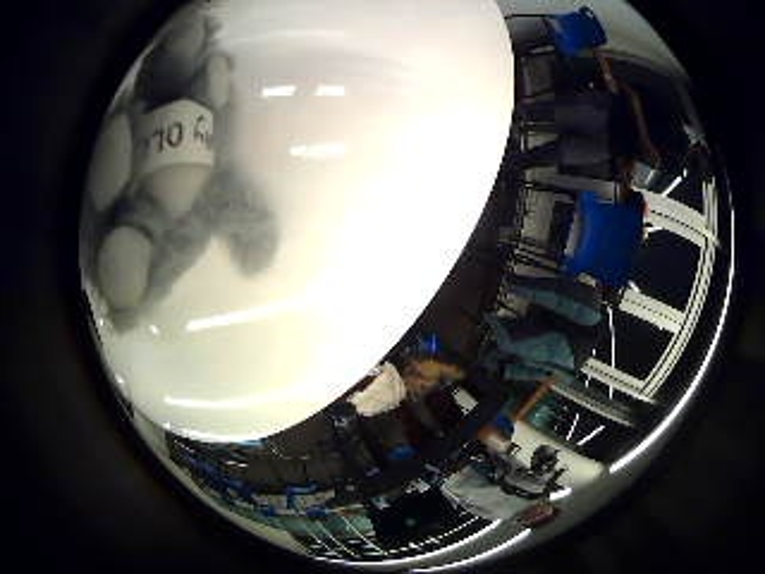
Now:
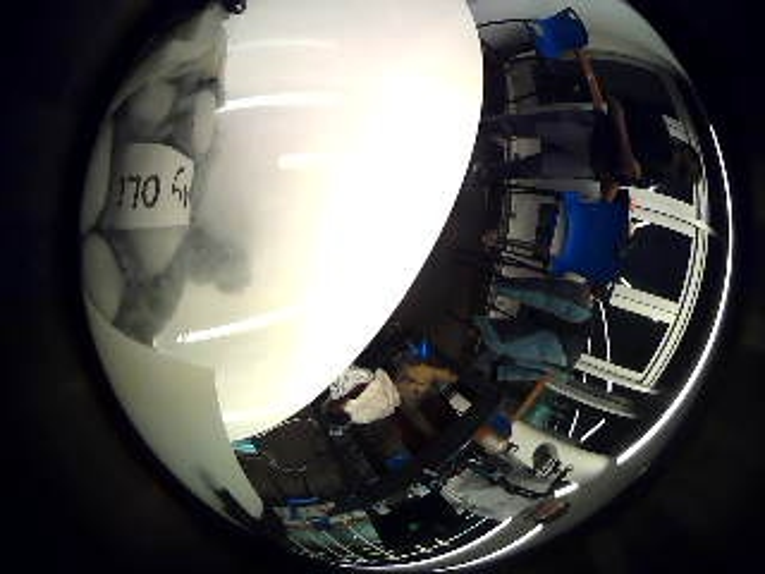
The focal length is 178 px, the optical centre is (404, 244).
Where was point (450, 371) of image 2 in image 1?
[457, 368]
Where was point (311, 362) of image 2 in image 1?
[332, 366]
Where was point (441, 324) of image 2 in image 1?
[450, 319]
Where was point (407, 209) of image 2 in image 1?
[443, 203]
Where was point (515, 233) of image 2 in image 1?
[529, 230]
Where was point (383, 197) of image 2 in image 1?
[420, 189]
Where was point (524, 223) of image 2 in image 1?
[539, 221]
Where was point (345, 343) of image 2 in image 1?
[369, 345]
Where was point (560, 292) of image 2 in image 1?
[572, 294]
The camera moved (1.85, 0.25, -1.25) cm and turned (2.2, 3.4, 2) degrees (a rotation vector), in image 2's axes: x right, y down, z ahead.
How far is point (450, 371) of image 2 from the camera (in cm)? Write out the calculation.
In image 1: (457, 368)
Lens distortion: too large to triangulate
Depth ≈ 78.4 cm
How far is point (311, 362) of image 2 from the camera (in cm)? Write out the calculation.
In image 1: (332, 366)
Lens distortion: too large to triangulate
Depth ≈ 12.2 cm
